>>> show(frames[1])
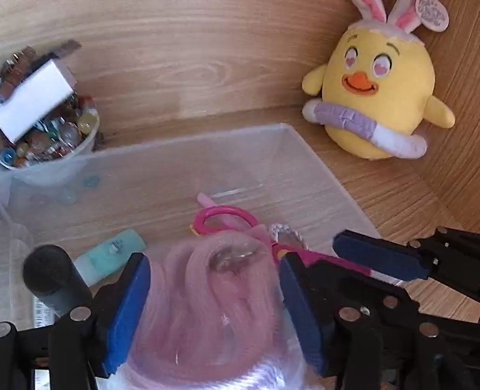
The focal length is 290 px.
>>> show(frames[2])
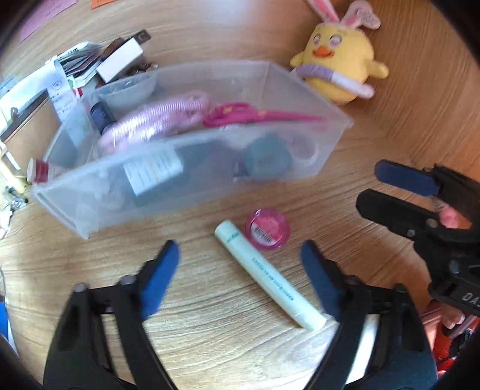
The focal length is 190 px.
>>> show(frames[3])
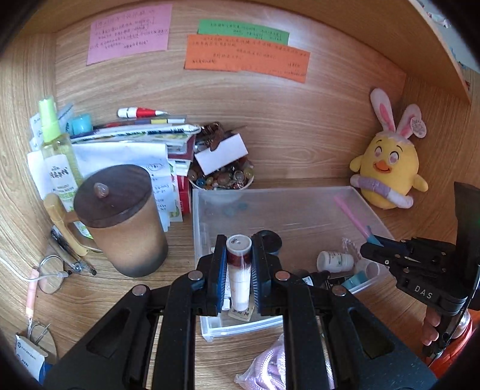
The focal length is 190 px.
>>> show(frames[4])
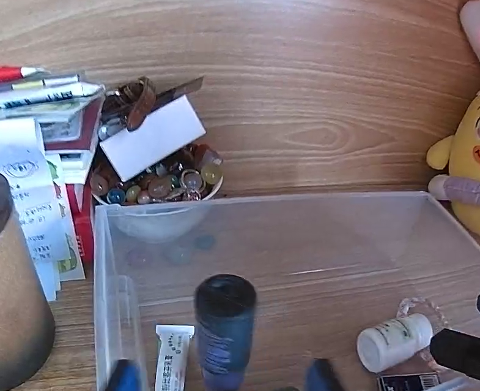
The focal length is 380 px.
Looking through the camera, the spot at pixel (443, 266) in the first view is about five inches away.
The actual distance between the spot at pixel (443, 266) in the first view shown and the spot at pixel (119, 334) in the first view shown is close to six inches.
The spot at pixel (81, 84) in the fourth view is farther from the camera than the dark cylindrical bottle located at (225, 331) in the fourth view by three inches.
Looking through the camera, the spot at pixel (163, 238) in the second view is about five inches away.
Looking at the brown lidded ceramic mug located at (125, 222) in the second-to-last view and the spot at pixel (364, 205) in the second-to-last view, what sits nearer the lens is the brown lidded ceramic mug located at (125, 222) in the second-to-last view.
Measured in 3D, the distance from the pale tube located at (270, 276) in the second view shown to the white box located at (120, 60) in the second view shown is thirteen inches.
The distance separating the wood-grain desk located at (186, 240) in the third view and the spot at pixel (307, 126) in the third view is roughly twelve inches.
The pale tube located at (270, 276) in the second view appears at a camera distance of four inches.
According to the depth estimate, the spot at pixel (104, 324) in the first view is three inches from the camera.
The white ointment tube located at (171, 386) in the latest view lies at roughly seven inches from the camera.
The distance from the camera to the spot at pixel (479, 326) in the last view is nine inches.
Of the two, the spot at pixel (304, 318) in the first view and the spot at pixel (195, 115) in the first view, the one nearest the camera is the spot at pixel (304, 318) in the first view.
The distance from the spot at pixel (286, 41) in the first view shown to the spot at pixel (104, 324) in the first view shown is fourteen inches.
